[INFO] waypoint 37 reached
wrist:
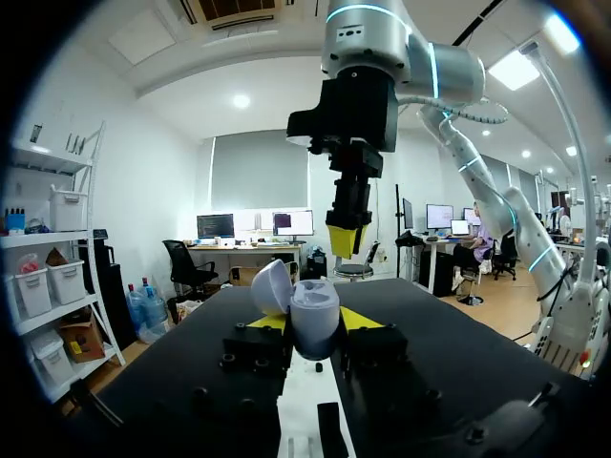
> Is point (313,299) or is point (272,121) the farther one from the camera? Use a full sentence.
Of point (313,299) and point (272,121), the one sitting further away is point (272,121).
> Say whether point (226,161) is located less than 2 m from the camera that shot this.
no
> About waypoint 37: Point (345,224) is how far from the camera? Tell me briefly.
Point (345,224) is at a depth of 0.18 m.
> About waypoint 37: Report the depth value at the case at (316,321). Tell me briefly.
The depth of the case at (316,321) is 0.09 m.
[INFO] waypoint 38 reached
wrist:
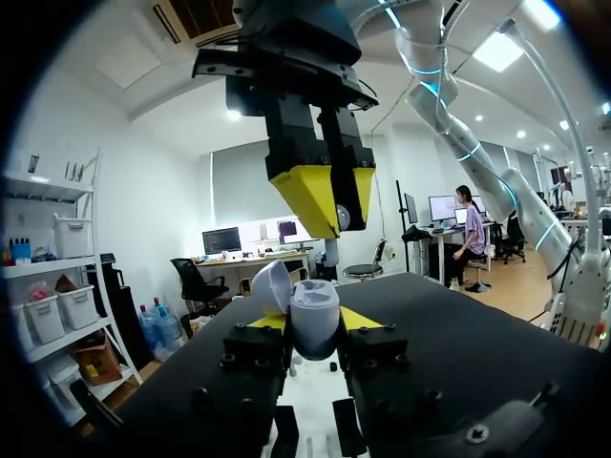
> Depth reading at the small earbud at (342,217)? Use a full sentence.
The distance between the lens and the small earbud at (342,217) is 0.11 m.
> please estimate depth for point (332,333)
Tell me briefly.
The image puts point (332,333) at a depth of 0.09 m.
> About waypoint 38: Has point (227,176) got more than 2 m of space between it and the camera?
yes
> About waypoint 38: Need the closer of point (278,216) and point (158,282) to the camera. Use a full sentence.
Comparing how far point (278,216) and point (158,282) are from the camera, the nearer is point (158,282).
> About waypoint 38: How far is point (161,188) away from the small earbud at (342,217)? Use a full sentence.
Going straight from point (161,188) to the small earbud at (342,217) covers 2.81 m.
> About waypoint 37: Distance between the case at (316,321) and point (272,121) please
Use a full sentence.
The actual distance between the case at (316,321) and point (272,121) is close to 3.06 m.
